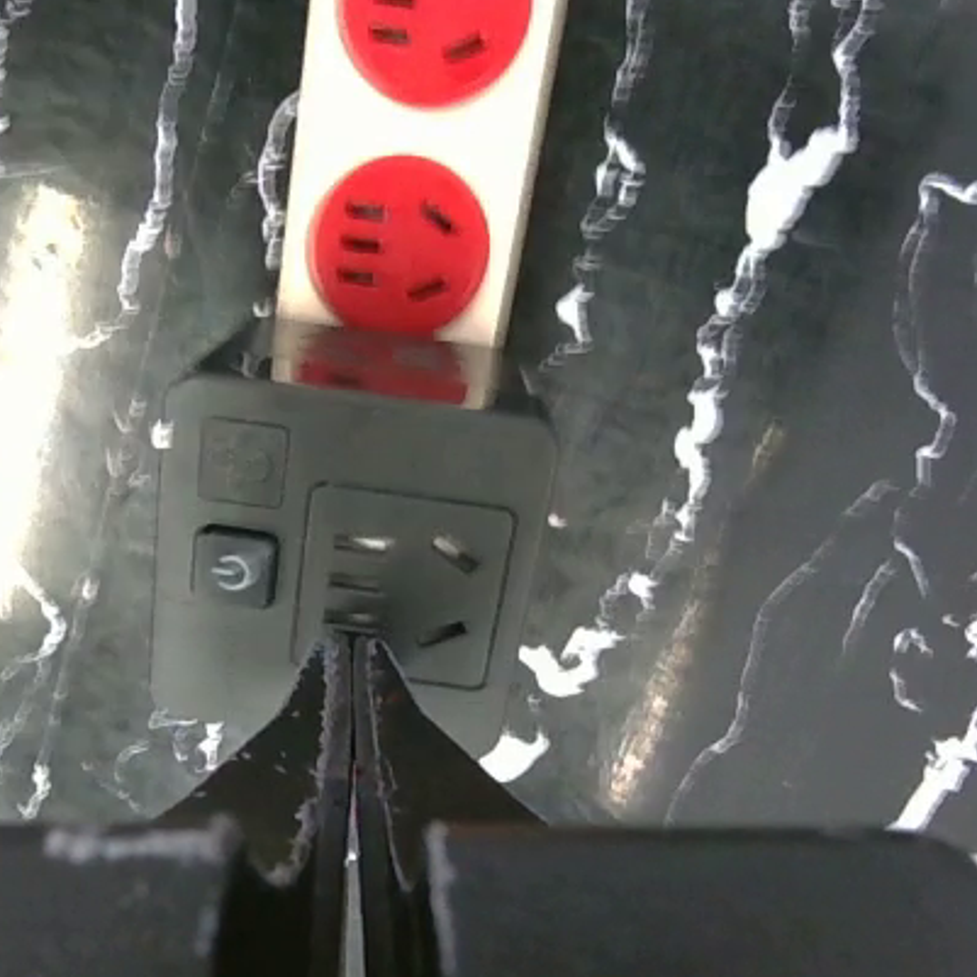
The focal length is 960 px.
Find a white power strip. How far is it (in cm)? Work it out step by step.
Pixel: (486, 137)
Opposite edges: (297, 113), (539, 145)
Span in the image = √((539 - 297)² + (145 - 113)²) = 244 px
Actual span ≈ 4.8 cm
Distance = focal length · actual span / span in the image = 960 · 4.8 / 244 = 18.9 cm
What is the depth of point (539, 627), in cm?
24.9
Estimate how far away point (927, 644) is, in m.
0.245
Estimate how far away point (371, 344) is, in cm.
18.0
